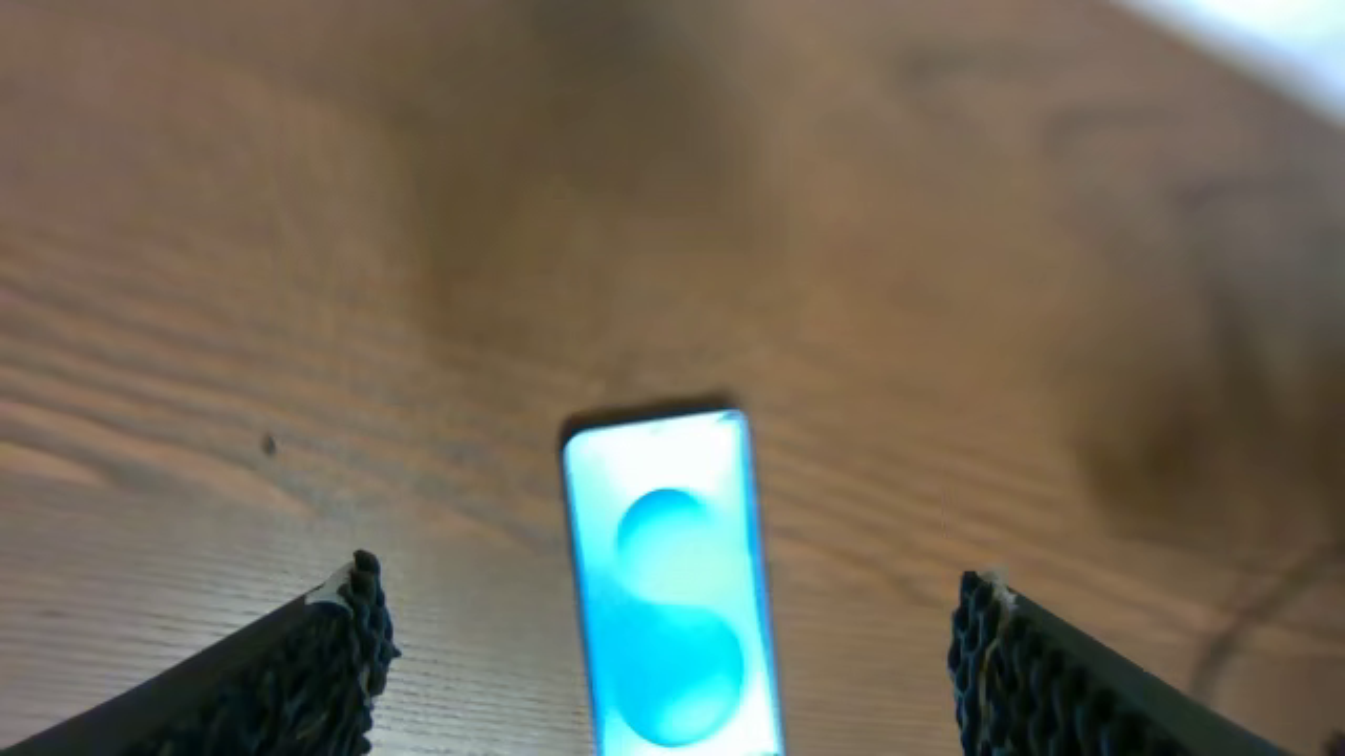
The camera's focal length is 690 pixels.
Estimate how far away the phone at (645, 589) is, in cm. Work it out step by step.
True size ≈ 7.5 cm
Edges: (579, 597), (763, 575)
Size in pixels = sqrt((763 - 579)^2 + (597 - 575)^2) = 185 px
Depth = focal length * true size / size in pixels = 690 * 7.5 / 185 = 28.0 cm
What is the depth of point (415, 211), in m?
0.25
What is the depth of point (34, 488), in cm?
20.8
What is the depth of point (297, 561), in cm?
23.1
